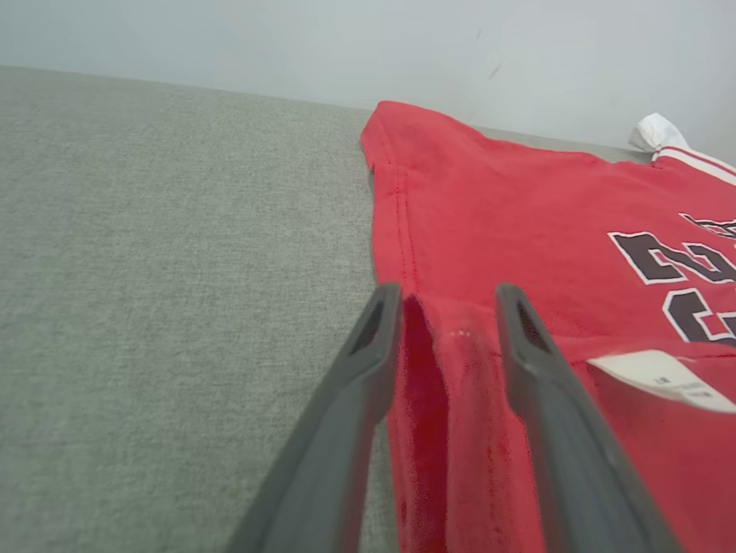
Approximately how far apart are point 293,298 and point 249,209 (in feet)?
0.197

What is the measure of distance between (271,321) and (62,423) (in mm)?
65

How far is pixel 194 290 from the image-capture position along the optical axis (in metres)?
0.167

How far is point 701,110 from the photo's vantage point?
0.531 metres

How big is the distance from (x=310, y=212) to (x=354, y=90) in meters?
0.344

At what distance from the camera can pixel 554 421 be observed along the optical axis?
0.066m

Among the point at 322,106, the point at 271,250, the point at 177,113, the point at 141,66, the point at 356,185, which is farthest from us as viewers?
the point at 141,66

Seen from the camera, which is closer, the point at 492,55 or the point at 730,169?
the point at 730,169

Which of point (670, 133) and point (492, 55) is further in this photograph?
point (492, 55)

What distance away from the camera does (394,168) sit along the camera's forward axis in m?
0.229

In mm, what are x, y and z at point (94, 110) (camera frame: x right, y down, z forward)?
(-162, -99, 262)

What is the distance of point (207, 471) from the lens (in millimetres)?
126

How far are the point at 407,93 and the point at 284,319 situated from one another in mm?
419

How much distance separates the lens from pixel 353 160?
0.250 m

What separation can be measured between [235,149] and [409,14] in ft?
1.018

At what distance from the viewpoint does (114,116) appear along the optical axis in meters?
0.259

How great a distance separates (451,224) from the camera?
0.203m

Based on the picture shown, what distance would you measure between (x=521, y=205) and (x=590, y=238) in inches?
1.69

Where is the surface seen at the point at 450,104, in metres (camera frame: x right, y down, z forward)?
(0.105, -0.221, 0.509)

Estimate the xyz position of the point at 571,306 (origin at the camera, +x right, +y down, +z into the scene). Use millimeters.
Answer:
(92, 14, 177)

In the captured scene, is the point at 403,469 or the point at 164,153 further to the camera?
the point at 164,153

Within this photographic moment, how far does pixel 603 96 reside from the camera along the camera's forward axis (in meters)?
0.510

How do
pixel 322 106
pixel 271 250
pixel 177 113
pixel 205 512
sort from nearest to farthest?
pixel 205 512, pixel 271 250, pixel 177 113, pixel 322 106
